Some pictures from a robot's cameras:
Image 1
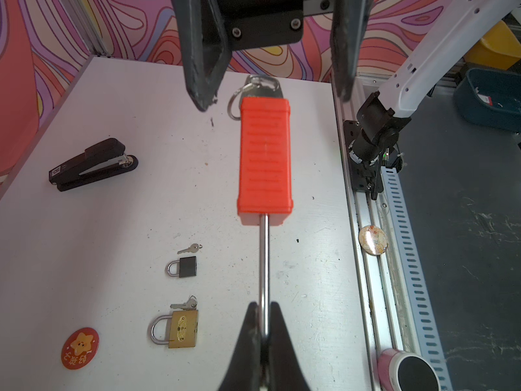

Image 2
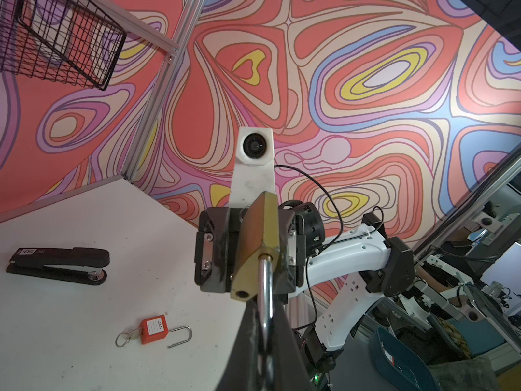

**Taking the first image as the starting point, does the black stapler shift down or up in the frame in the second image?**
Down

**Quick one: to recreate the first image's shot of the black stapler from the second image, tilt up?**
No

